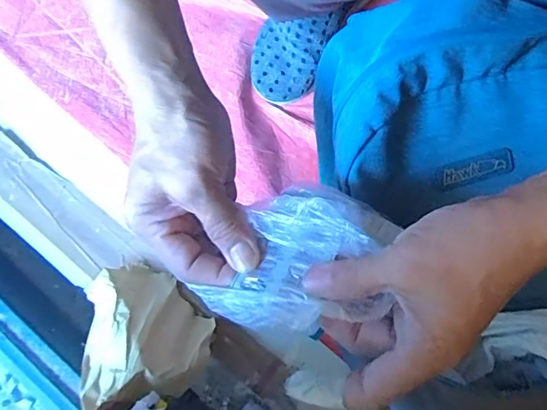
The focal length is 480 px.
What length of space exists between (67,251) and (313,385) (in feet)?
1.497

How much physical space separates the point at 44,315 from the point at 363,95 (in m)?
0.514

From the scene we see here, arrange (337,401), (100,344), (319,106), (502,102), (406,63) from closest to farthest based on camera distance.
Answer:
(337,401) → (406,63) → (502,102) → (319,106) → (100,344)

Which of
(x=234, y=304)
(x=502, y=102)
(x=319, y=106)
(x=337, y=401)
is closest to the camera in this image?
(x=337, y=401)

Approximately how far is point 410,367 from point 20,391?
628mm

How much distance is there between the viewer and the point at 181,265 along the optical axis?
1.074 ft

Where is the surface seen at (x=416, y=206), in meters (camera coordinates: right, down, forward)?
(0.124, 0.002, 0.405)

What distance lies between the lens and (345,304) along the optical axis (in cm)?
28.9

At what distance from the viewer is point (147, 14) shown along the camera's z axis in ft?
1.083

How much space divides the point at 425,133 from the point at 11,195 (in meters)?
0.535

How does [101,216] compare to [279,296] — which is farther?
[101,216]

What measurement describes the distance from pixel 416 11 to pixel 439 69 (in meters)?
0.057

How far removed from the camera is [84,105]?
0.667 meters

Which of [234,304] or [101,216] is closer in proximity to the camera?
[234,304]

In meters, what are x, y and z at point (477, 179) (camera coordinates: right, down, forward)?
(0.181, -0.023, 0.409)

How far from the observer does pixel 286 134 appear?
634 millimetres

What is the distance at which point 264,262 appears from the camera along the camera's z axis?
321 millimetres

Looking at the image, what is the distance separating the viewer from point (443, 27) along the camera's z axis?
1.158 ft

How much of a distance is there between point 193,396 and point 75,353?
0.167 metres

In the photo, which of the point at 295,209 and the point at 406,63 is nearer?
the point at 295,209

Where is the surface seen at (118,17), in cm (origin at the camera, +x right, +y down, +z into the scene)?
(-10.0, -12.3, 32.2)

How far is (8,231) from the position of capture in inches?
28.22

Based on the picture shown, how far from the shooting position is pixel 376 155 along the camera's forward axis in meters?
0.365
